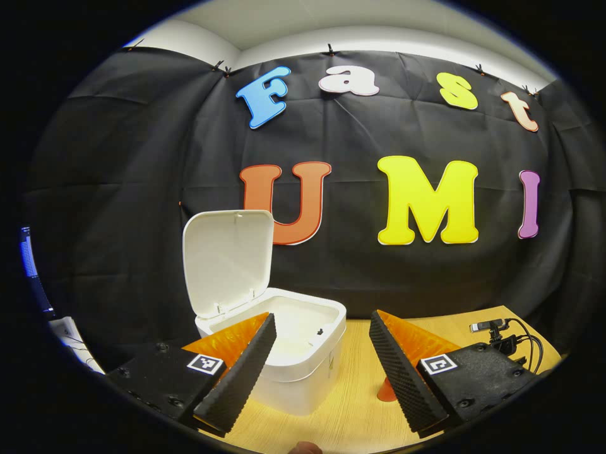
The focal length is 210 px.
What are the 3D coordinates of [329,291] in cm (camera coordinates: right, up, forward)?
(8.1, -23.8, 61.9)

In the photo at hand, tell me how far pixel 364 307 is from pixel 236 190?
0.637m

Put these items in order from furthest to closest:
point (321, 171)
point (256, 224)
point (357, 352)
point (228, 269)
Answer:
point (321, 171) → point (357, 352) → point (256, 224) → point (228, 269)

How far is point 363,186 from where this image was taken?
583 millimetres

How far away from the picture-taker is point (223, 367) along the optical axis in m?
0.064

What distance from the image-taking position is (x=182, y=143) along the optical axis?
2.228 feet

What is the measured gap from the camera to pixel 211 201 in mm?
686

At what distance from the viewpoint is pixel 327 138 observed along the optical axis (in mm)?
619

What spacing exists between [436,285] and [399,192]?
0.372 metres

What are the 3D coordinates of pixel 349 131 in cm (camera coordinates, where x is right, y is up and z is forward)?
(14.6, 36.7, 59.6)

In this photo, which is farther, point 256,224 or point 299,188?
point 299,188

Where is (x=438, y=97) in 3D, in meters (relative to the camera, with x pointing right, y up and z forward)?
(0.499, 0.590, 0.493)

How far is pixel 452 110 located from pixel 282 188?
0.736 meters

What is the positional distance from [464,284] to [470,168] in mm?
462

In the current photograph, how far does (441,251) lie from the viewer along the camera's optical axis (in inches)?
20.47

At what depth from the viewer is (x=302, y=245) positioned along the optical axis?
0.629 metres

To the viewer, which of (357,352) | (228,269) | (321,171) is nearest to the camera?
(228,269)

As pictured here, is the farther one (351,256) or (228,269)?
(351,256)

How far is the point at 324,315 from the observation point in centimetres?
35.0

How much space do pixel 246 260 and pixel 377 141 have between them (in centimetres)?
55.6

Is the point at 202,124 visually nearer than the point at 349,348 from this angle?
No

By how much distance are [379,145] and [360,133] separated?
3.22 inches

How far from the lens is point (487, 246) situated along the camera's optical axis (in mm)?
467
